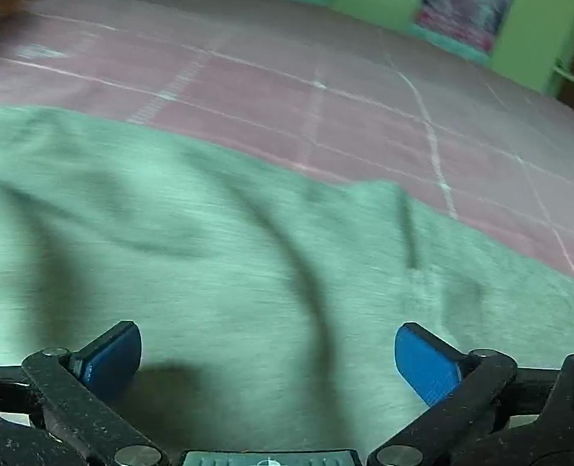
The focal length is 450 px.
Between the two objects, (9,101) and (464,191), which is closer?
(9,101)

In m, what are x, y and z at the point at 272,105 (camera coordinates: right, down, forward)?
(-0.016, -0.138, 0.474)

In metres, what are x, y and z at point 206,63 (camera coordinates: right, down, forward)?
(-0.099, -0.210, 0.524)

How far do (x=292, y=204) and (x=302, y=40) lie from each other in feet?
1.778

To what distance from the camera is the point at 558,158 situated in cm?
67.6

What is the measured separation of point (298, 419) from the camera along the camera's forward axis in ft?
0.604

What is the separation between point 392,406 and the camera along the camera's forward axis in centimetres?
20.2

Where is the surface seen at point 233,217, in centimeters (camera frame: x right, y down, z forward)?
(-3.2, -0.9, 27.1)

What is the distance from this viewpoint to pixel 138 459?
0.201 feet

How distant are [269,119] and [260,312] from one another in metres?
0.266

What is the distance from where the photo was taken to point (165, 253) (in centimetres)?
23.9

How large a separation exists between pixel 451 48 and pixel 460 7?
199 millimetres

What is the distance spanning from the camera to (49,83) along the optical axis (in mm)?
389

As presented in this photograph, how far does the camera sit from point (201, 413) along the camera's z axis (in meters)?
0.172

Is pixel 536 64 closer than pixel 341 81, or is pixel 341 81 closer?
pixel 341 81

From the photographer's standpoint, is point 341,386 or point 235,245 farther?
point 235,245

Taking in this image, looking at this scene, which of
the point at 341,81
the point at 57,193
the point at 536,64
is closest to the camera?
the point at 57,193

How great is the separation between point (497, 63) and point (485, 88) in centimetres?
113.4

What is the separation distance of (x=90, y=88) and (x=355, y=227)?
0.980 feet

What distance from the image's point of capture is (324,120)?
48.0 cm

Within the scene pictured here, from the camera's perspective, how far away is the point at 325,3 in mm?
1748

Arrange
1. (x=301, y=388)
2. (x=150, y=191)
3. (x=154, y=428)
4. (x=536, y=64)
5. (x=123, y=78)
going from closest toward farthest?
(x=154, y=428) < (x=301, y=388) < (x=150, y=191) < (x=123, y=78) < (x=536, y=64)

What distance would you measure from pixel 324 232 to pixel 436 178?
20.9 cm
